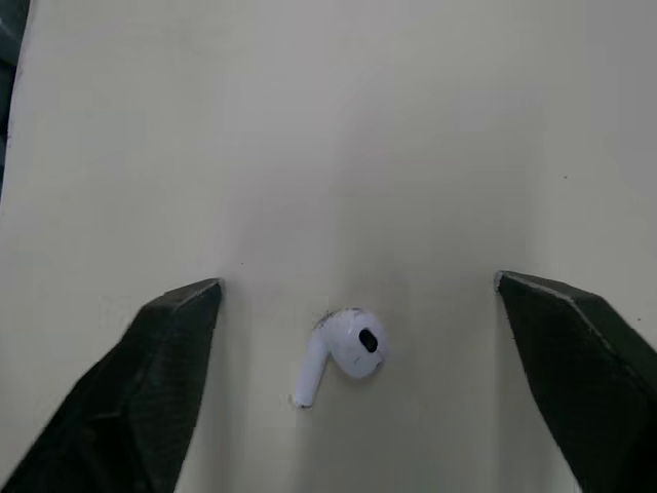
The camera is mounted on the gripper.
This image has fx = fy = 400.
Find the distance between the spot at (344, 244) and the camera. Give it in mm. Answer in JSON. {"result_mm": 101}
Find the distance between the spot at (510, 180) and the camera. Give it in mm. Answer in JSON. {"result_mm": 100}
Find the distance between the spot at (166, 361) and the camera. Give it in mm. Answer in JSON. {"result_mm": 68}
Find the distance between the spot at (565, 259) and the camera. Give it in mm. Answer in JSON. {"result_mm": 100}
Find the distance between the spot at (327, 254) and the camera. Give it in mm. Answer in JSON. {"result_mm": 102}
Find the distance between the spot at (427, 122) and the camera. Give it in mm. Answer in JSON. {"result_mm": 100}
